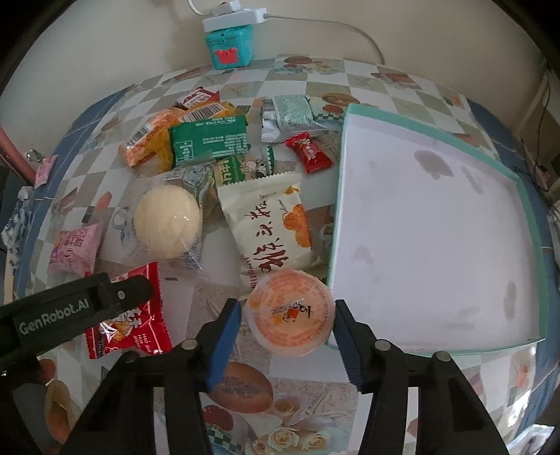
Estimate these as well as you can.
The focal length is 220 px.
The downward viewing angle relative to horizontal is 64°.
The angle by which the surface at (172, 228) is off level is 37°.
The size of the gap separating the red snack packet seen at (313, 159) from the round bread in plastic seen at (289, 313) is 10.0cm.
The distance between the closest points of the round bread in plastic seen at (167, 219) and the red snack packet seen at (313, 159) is 9.6cm.
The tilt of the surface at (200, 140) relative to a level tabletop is 38°.
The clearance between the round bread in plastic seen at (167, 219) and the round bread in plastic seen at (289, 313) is 6.1cm.
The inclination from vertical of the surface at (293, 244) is 84°.
